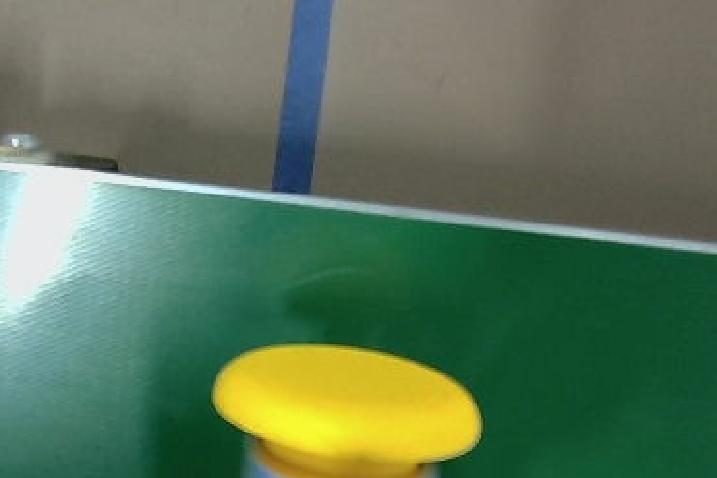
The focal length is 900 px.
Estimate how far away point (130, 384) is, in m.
0.178
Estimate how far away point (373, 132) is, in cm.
23.3
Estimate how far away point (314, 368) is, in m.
0.150
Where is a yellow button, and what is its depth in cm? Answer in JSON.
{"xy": [341, 415], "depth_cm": 13.4}
